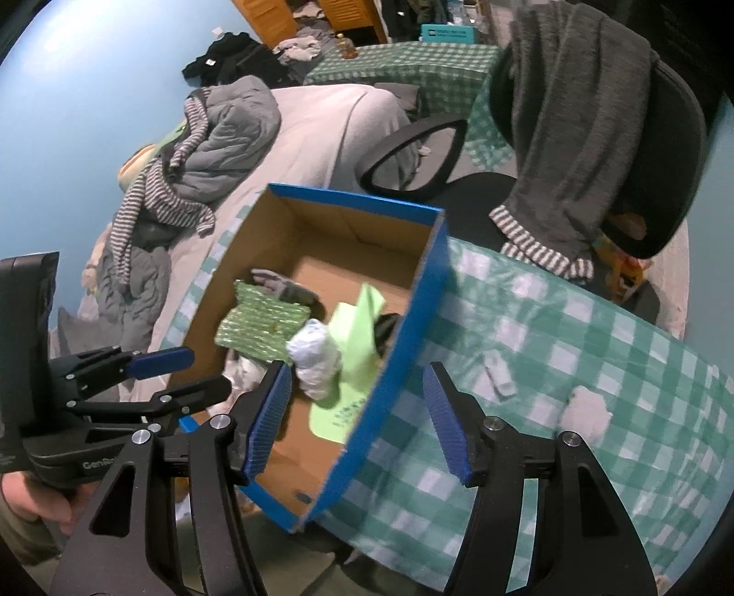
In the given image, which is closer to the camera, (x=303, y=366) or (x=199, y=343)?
(x=303, y=366)

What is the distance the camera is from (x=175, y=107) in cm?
134.6

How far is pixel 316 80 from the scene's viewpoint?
137.9cm

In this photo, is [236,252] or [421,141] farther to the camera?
[421,141]

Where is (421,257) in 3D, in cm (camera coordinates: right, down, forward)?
(7.9, -4.6, 32.4)

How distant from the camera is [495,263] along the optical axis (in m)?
0.301

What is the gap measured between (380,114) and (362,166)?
62.0 cm

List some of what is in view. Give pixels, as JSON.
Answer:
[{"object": "grey sweater", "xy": [574, 119]}, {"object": "office chair", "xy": [642, 151]}]

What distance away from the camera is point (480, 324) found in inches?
11.28

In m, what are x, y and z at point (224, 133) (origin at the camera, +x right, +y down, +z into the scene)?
(-0.477, -0.603, 0.833)

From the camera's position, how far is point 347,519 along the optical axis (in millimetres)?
257

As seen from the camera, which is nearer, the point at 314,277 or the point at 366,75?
the point at 314,277

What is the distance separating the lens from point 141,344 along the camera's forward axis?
0.882 metres

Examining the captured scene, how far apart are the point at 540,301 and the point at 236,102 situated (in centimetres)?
127.5

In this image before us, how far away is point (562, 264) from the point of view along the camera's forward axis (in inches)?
17.01

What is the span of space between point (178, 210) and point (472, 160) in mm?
1328

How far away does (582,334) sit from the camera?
9.28 inches

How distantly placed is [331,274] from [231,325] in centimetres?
14.7
